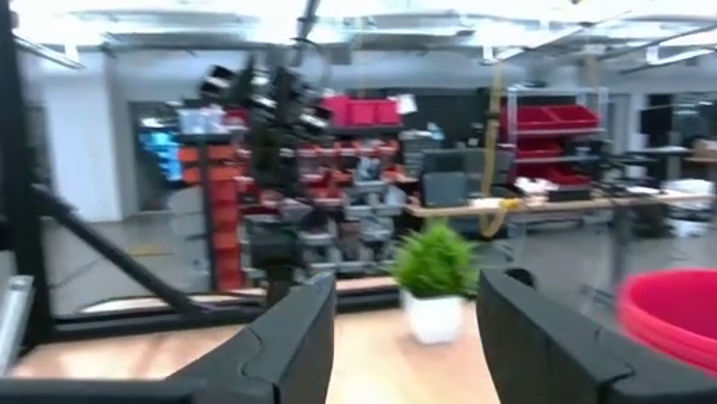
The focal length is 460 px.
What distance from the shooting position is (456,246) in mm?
616

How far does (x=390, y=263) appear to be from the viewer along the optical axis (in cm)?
241.9

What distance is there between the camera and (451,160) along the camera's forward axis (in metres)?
2.428

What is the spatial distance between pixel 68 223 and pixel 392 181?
1827mm

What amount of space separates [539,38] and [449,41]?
0.972 m

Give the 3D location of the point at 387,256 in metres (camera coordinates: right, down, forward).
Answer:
(0.157, 0.290, 2.430)

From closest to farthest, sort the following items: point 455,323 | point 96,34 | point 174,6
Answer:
point 455,323, point 174,6, point 96,34

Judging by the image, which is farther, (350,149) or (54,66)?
(54,66)

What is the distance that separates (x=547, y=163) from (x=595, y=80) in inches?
82.53

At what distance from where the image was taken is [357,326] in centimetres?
69.7

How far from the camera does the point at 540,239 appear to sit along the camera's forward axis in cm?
481.1

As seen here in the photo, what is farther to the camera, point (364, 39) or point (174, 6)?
point (364, 39)

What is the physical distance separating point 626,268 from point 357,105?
214.1 centimetres

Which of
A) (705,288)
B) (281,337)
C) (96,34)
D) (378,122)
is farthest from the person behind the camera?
(96,34)

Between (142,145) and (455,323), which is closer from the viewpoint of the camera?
(455,323)

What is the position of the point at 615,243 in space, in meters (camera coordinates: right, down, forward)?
(1.685, 0.273, 2.958)

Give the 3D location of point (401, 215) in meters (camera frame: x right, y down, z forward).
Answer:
(0.230, 0.072, 2.421)

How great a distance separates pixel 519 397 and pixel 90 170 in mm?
5956

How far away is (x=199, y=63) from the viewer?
206.97 inches

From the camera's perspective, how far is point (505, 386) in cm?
8.8

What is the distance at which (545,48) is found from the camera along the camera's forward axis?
16.811 feet

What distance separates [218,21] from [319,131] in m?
4.826

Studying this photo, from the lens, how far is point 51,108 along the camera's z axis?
16.573 feet
